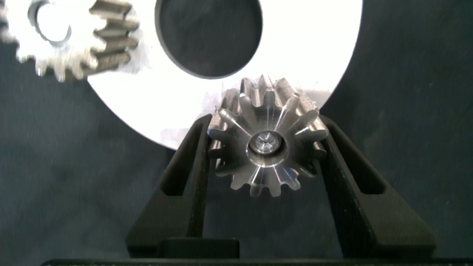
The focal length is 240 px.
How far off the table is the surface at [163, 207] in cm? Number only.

7.2

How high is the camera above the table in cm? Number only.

12.8

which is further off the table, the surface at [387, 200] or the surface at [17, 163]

surface at [387, 200]

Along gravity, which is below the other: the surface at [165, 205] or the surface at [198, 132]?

surface at [198, 132]

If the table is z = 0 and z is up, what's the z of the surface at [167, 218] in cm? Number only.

7.6

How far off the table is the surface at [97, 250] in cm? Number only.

0.0

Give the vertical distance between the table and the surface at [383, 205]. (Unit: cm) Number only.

6.9

